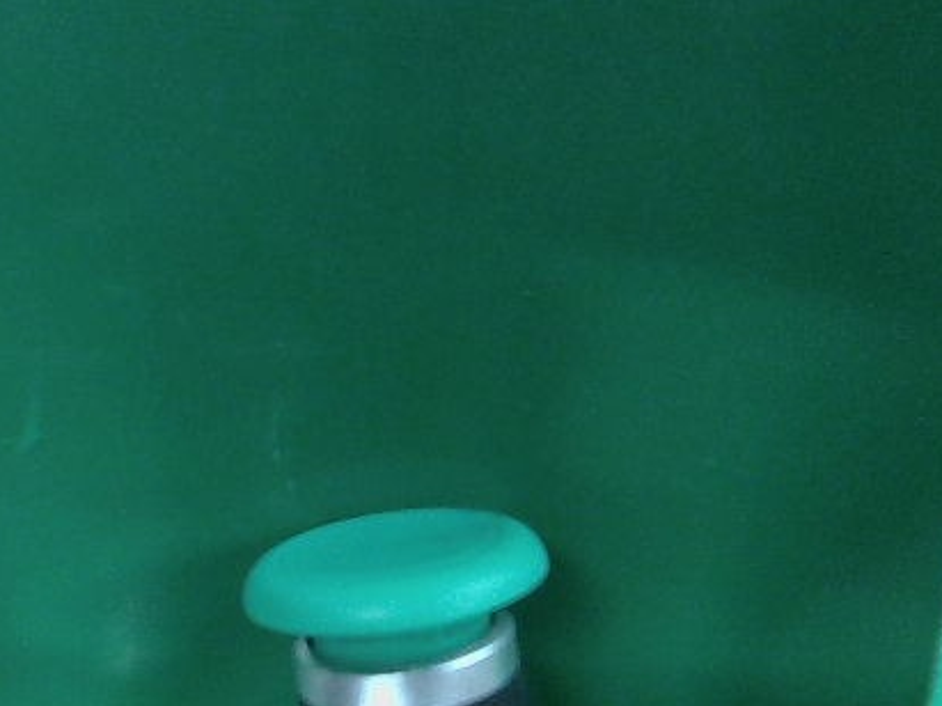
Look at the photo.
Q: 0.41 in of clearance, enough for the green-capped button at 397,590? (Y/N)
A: N
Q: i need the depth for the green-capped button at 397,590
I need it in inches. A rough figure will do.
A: 5
